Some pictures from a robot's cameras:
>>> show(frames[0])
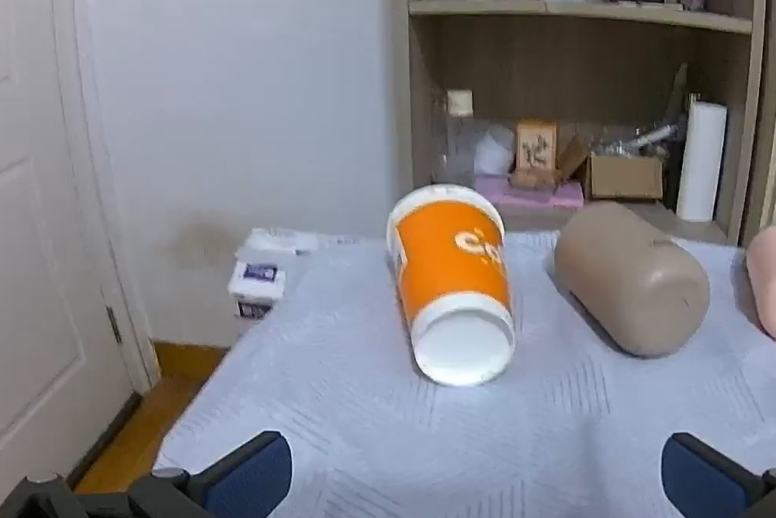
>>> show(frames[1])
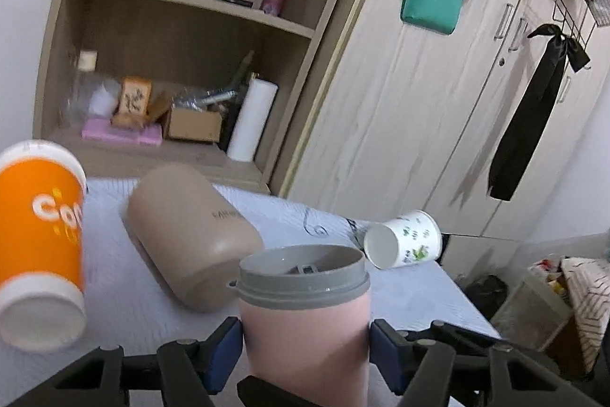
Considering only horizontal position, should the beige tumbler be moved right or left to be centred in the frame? right
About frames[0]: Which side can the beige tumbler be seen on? right
